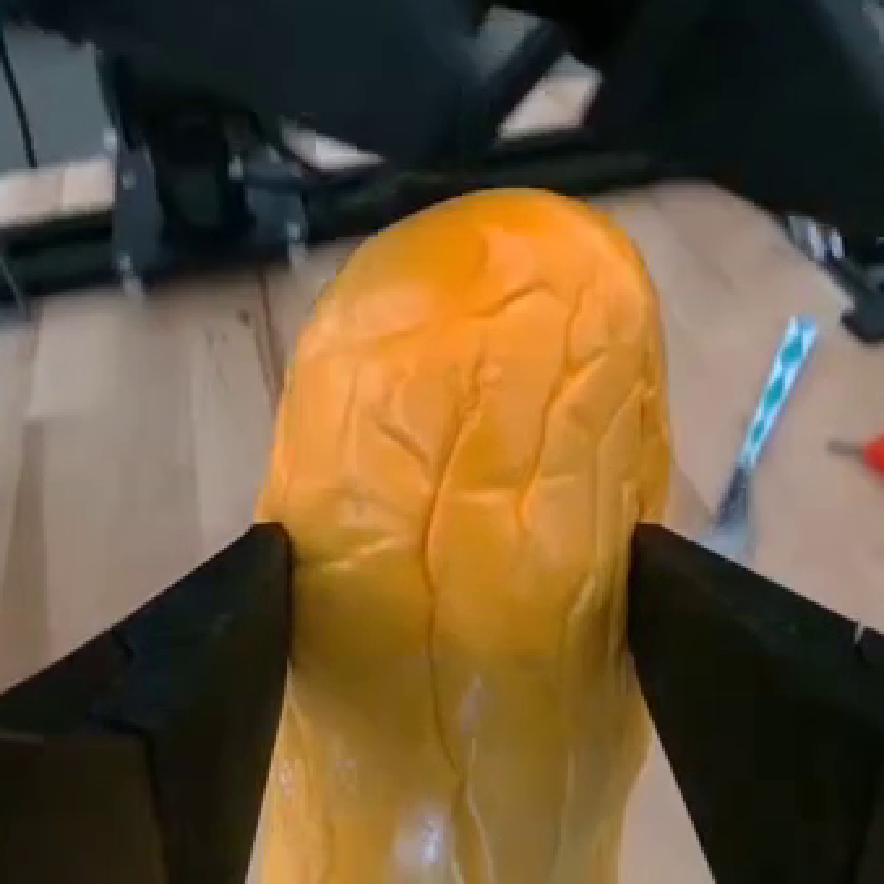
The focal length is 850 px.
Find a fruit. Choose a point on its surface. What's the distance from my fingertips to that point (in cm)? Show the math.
Where the fingertips would meet: pixel (463, 570), depth: about 11.0 cm
Fruit: pixel (468, 468), depth: about 9.6 cm
Ahead = object depth - fingertip depth = 9.6 - 11.0 = -1.4 cm
Right of the fingertips: about -0.1 cm
Down from the fingertips: about -1.4 cm
Straight-line distance = sqrt(ahead^2 + right^2 + down^2) = sqrt((-1.4)^2 + (-0.1)^2 + (-1.4)^2) = 2.0 cm
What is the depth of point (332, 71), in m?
0.082
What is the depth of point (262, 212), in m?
0.556
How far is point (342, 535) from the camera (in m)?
0.099
